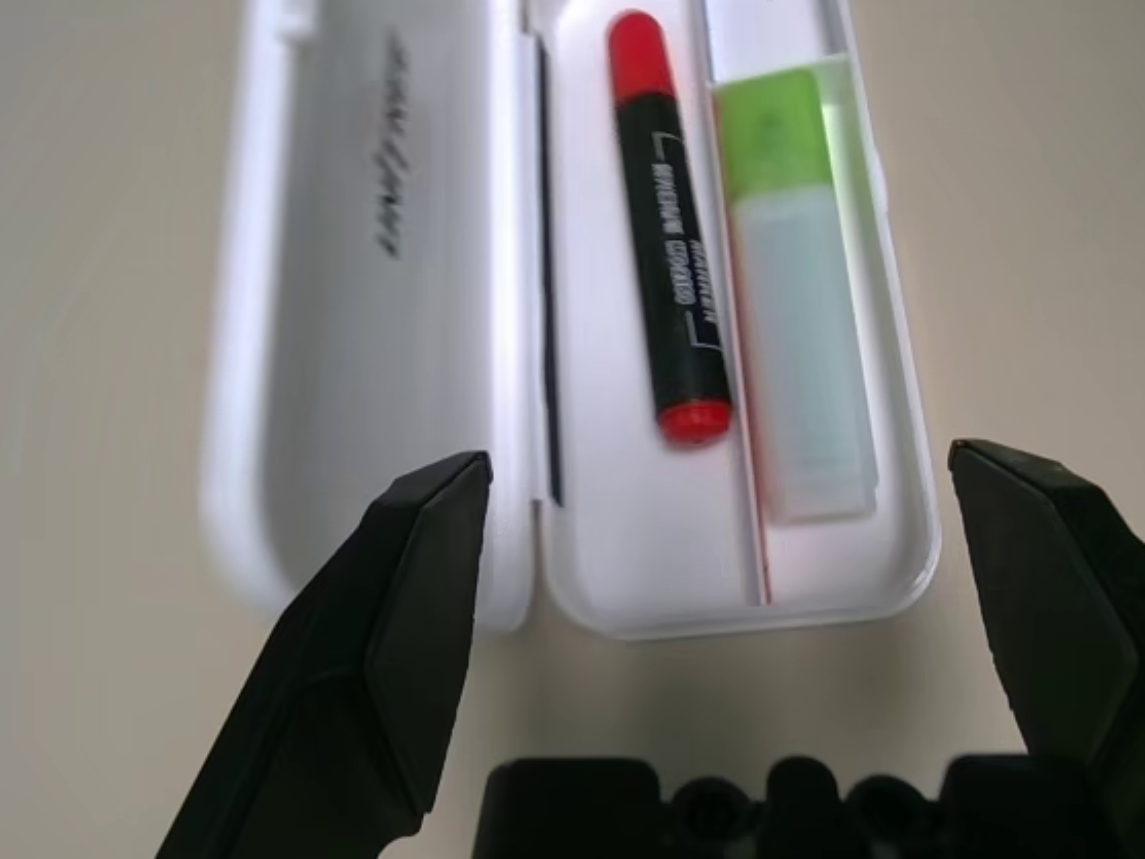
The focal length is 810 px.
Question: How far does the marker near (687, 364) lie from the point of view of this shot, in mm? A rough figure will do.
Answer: 184 millimetres

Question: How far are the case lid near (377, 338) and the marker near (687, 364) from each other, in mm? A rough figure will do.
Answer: 69 millimetres

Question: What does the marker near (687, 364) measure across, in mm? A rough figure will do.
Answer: 16 millimetres

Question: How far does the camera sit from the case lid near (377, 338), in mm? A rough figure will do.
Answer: 145 millimetres

